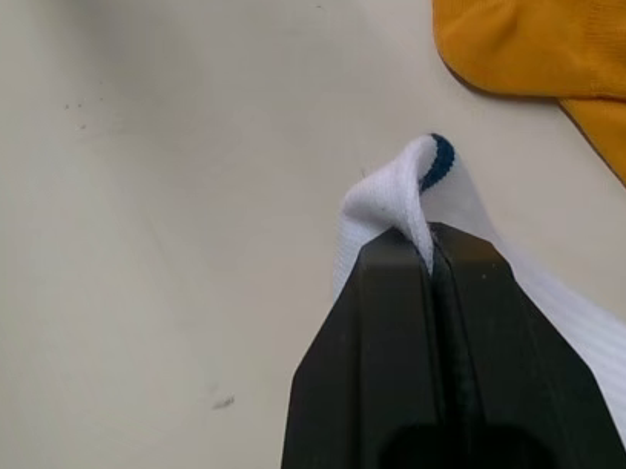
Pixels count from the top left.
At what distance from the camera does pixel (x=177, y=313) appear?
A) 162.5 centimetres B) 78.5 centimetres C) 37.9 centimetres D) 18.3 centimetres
D
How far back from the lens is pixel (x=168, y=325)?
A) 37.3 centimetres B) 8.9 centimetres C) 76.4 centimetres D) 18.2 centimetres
D
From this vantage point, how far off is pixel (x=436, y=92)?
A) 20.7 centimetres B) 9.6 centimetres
A
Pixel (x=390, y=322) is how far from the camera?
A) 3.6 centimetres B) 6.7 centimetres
B
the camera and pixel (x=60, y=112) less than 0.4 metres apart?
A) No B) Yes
B
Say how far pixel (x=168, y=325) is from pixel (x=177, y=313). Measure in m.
0.004 metres
